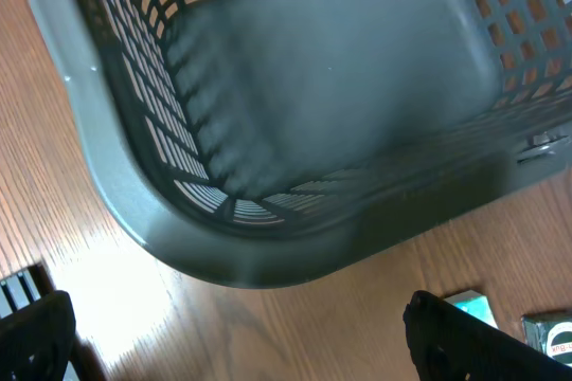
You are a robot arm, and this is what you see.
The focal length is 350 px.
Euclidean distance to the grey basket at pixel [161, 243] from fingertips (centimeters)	6.3
